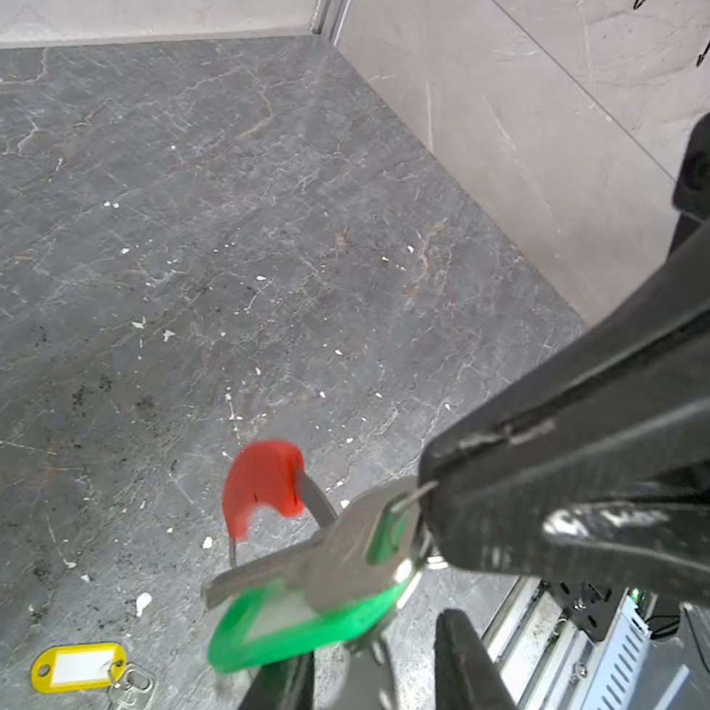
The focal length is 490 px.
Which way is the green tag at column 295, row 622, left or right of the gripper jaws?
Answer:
left
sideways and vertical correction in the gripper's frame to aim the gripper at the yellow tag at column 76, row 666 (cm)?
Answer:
left 17.6 cm and down 19.1 cm
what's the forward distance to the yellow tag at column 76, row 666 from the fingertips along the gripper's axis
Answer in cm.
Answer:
~12.5 cm
